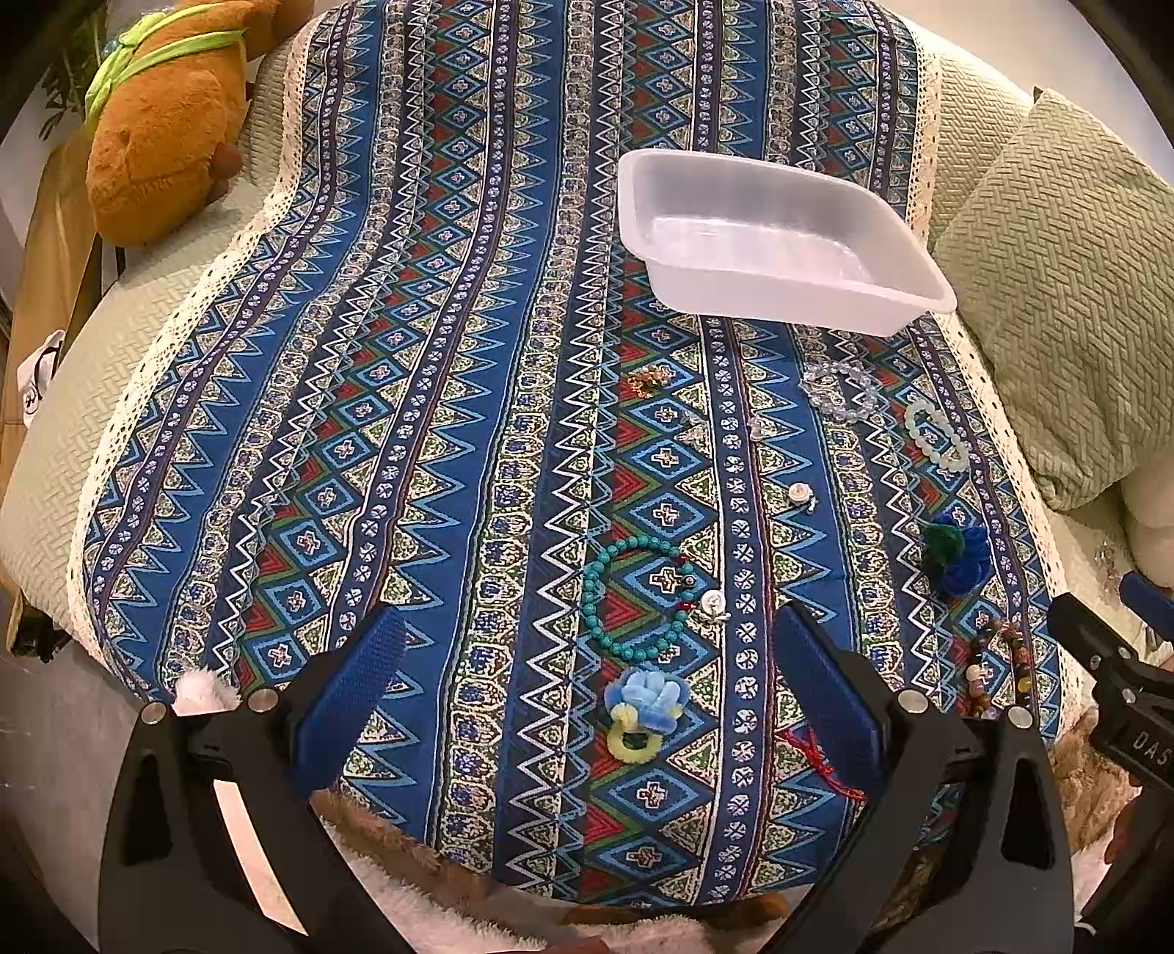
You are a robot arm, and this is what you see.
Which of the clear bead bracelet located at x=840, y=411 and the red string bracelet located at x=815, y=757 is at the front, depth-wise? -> red string bracelet
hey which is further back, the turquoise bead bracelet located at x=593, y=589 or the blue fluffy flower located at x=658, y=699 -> turquoise bead bracelet
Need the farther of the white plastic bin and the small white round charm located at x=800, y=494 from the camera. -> white plastic bin
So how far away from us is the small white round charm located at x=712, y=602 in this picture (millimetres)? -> 211
